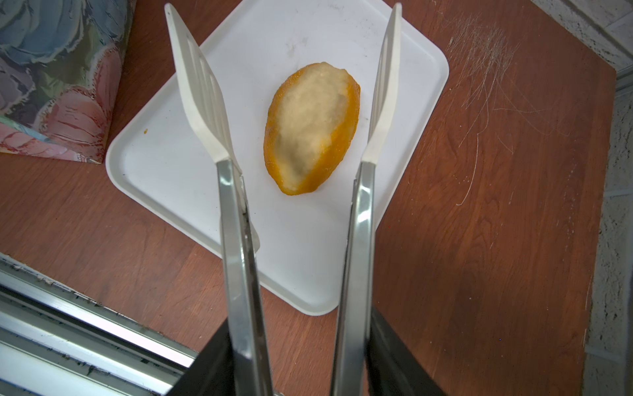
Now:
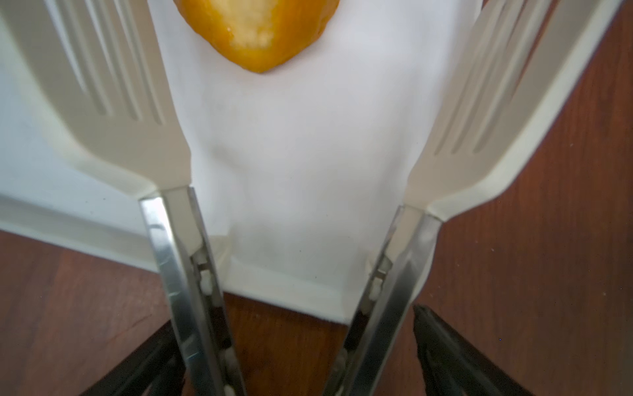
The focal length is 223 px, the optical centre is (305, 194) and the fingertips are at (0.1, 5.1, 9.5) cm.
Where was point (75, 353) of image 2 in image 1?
[188, 291]
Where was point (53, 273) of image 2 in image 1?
[188, 254]
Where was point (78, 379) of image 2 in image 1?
[186, 302]
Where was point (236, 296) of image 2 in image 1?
[262, 290]
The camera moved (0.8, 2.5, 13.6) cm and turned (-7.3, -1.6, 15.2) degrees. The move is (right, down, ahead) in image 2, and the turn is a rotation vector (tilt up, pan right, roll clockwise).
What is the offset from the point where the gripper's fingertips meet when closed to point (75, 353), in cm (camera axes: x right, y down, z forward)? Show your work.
Same point in image 1: (188, 291)
Lens distortion: small
Without the rotation = (188, 291) rotated by (7.3, 1.6, -15.2) degrees = (225, 282)
Parallax in x = 225 - 75 = 150 px
Pixels from centre = 225 - 305 = -80 px
Depth = (focal length * move right - pixels from centre * move ahead) / parallax = (223 * 0.8 - (-80) * 13.6) / 150 = (178.4 - (-1088)) / 150 = 1266.4 / 150 = 8.4 cm
Right of the camera ~ -8.7 cm
Down from the camera ~ 5.7 cm
Offset = (right, down, depth) - fingertips = (-8.7, 5.7, 8.4) - (0.1, 5.1, 9.5) = (-8.8, 0.6, -1.1) cm
Between the fingers? no
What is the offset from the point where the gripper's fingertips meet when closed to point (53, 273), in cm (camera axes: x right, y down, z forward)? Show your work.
Same point in image 1: (188, 254)
Lens distortion: small
Without the rotation = (188, 254) rotated by (7.3, 1.6, -15.2) degrees = (215, 250)
Parallax in x = 215 - 53 = 162 px
Pixels from centre = 215 - 305 = -90 px
Depth = (focal length * move right - pixels from centre * move ahead) / parallax = (223 * 0.8 - (-90) * 13.6) / 162 = (178.4 - (-1224)) / 162 = 1402.4 / 162 = 8.7 cm
Right of the camera ~ -9.9 cm
Down from the camera ~ 2.9 cm
Offset = (right, down, depth) - fingertips = (-9.9, 2.9, 8.7) - (0.1, 5.1, 9.5) = (-10.0, -2.2, -0.8) cm
Between the fingers? no
